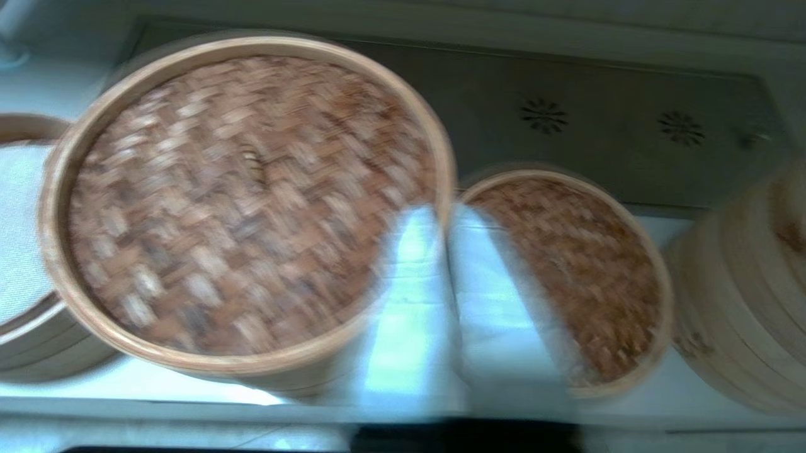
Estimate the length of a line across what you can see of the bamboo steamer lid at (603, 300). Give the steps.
Real size: about 27.4 cm
Edge pixels: (527, 169), (646, 375)
Size in pixels = sqrt((646 - 527)^2 + (375 - 169)^2) = 238 px
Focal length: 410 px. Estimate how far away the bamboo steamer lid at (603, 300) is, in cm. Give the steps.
Depth = focal length * real size / size in pixels = 410 * 27.4 / 238 = 47.2 cm
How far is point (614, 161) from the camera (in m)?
0.677
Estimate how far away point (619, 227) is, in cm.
50.1
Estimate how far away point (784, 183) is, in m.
0.395
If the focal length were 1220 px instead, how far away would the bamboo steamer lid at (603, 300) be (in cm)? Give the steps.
Depth = focal length * real size / size in pixels = 1220 * 27.4 / 238 = 140.5 cm
